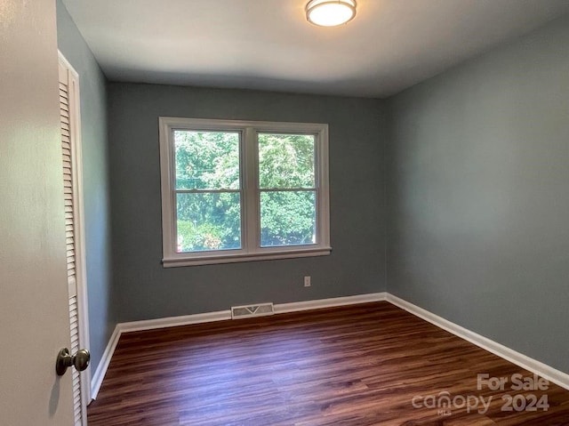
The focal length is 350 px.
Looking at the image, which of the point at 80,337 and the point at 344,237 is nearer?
the point at 80,337

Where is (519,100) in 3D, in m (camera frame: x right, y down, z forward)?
(1.74, -0.83, 2.60)

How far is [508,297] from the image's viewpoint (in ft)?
9.02

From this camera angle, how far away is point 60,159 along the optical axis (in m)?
1.01

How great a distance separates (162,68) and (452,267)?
3185 mm

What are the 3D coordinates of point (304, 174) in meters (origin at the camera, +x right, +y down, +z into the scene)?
(0.23, -0.44, 4.05)

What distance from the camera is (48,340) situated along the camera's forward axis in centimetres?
85

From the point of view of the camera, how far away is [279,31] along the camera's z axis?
242 cm

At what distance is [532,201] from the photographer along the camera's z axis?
8.27ft

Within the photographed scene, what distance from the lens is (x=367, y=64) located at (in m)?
3.08

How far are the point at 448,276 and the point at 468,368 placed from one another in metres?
0.93

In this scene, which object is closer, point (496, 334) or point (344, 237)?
point (496, 334)

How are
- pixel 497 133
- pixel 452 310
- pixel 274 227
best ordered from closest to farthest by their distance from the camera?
pixel 497 133 → pixel 452 310 → pixel 274 227

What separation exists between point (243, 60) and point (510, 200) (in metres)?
2.39

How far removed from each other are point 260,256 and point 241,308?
1.94 ft

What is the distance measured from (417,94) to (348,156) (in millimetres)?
973

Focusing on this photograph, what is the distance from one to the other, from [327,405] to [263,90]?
3007 millimetres

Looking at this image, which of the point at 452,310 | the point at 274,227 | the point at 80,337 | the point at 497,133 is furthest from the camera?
the point at 274,227

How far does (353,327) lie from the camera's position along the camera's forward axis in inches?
137

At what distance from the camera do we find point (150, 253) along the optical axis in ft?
11.6

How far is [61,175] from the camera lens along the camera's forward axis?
1.00 metres

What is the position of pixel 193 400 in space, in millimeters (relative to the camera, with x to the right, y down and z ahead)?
(-592, 1218, 2285)

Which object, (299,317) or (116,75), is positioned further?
(299,317)
